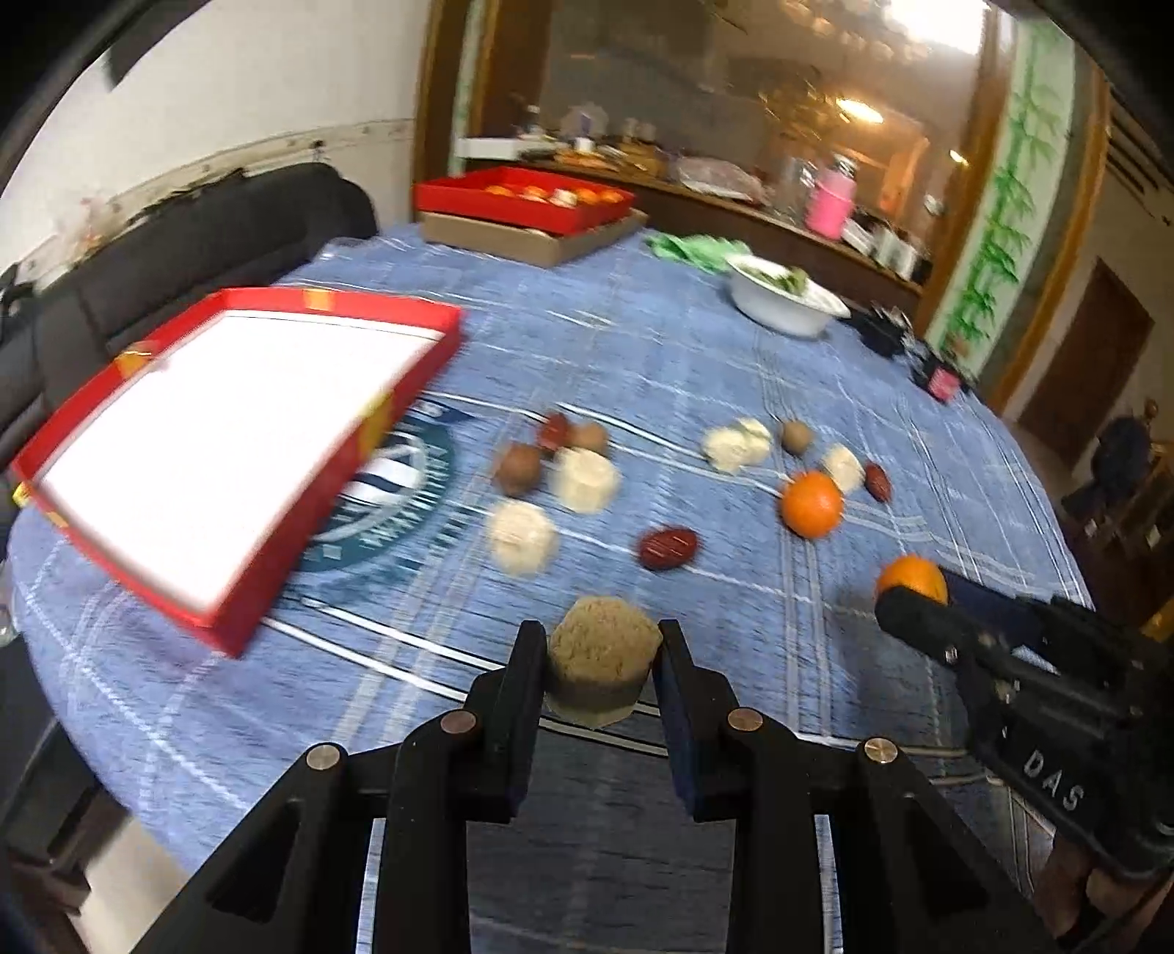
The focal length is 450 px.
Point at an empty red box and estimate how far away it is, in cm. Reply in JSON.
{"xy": [221, 434], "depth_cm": 19.4}
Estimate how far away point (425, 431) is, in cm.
23.0
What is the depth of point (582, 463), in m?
0.21
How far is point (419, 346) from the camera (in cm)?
28.9
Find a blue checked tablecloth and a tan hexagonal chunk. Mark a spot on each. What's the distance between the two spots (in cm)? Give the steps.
Blue checked tablecloth: pixel (661, 353), depth ≈ 33.5 cm
Tan hexagonal chunk: pixel (600, 659), depth ≈ 10.2 cm
Difference in the image plane ≈ 17.2 cm
Depth difference = 33.5 - 10.2 = 23.3 cm
Straight-line distance = √(difference in the image plane² + depth difference²) = √(17.2² + 23.3²) = 29.0 cm
